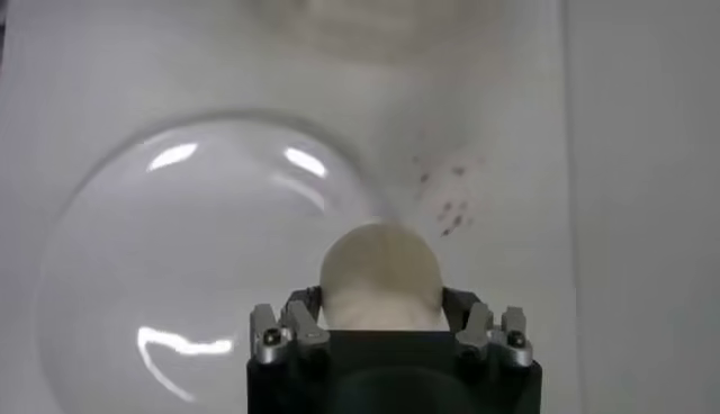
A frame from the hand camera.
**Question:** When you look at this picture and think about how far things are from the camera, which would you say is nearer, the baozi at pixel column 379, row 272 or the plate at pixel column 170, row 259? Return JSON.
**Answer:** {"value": "baozi"}

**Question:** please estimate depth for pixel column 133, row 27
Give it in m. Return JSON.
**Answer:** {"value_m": 0.339}

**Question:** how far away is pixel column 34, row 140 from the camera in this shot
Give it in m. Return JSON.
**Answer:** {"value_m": 0.316}

